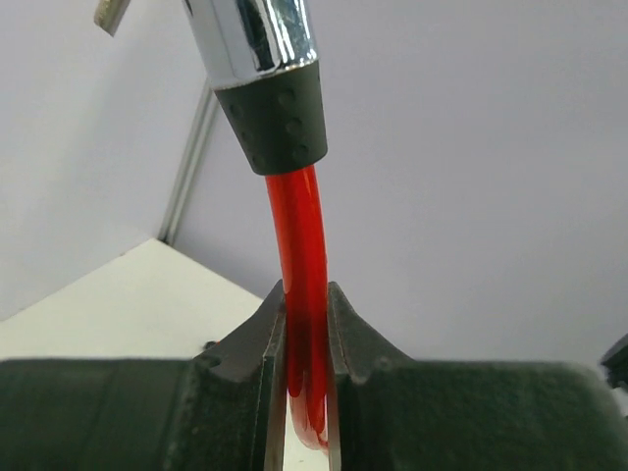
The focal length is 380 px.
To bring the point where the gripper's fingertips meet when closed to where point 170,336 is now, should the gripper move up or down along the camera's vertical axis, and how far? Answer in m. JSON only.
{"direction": "down", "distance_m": 0.151}

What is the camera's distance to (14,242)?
1.663 ft

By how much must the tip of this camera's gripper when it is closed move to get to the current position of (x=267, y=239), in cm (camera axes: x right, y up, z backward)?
(-11.0, 2.0, -73.3)

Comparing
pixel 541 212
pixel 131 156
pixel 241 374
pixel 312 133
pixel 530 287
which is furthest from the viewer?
pixel 530 287

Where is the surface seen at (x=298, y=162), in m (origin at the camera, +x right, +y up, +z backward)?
(-0.004, 0.019, -0.091)

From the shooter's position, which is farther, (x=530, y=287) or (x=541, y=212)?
(x=530, y=287)

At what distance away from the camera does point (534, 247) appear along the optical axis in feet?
2.431

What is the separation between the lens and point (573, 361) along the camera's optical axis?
80.9 cm

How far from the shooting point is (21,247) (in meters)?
0.523

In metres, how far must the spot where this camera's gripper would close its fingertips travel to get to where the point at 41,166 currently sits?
0.500

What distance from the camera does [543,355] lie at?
82.1 centimetres

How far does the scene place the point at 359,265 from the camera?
84.8 cm

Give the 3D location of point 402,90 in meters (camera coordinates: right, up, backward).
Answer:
(0.158, 0.274, -0.695)

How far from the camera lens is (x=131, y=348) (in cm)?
62.0

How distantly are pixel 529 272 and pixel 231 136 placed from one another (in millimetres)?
675

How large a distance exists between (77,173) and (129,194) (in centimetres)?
15.5

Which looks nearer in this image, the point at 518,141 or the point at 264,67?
the point at 264,67

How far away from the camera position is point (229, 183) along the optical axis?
853mm

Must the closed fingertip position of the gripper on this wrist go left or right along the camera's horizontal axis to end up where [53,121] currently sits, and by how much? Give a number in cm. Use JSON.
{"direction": "left", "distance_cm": 32.3}

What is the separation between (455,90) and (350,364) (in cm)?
70.8

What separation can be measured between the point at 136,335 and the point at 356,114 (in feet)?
1.848

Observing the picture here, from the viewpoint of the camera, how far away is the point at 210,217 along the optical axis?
2.942 ft

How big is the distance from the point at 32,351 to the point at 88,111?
1.144 ft

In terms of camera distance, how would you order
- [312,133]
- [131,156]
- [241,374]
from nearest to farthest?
1. [241,374]
2. [312,133]
3. [131,156]

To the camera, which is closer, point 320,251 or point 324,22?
point 320,251

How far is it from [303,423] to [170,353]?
58.8 centimetres

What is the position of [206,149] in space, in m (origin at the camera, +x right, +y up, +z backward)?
(-0.241, 0.200, -0.835)
